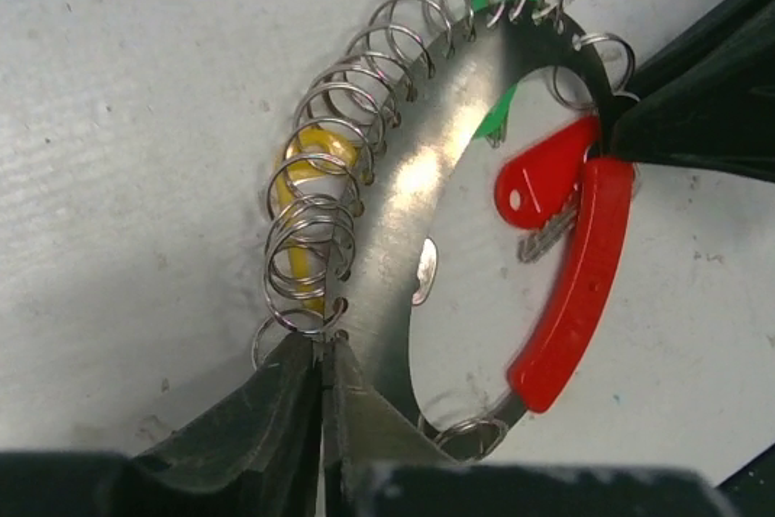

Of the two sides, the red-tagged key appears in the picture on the right.
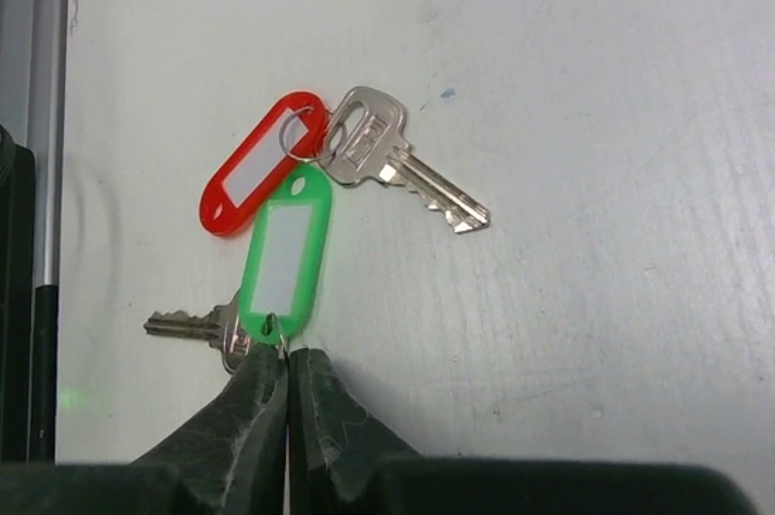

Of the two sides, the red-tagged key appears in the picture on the left.
